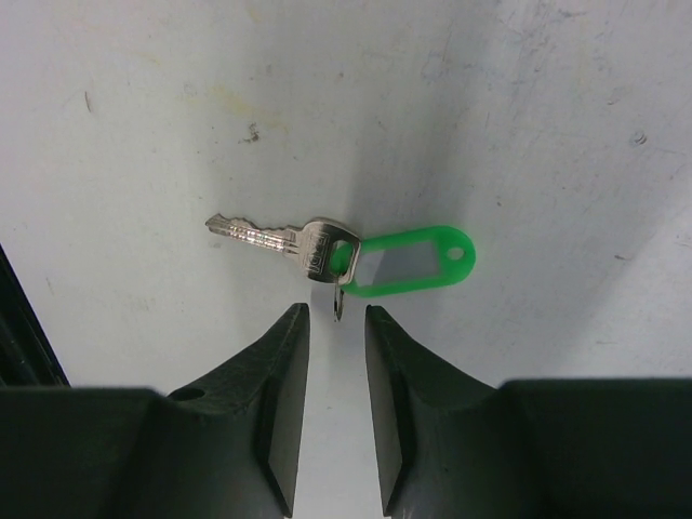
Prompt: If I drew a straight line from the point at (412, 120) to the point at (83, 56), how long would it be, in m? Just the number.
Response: 0.091

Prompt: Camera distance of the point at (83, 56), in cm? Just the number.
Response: 11.5

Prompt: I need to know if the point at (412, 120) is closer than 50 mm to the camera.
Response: no

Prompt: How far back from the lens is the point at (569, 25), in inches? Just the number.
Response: 3.6

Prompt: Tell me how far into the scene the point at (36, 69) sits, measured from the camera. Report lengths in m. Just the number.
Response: 0.120

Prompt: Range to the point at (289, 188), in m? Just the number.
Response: 0.131

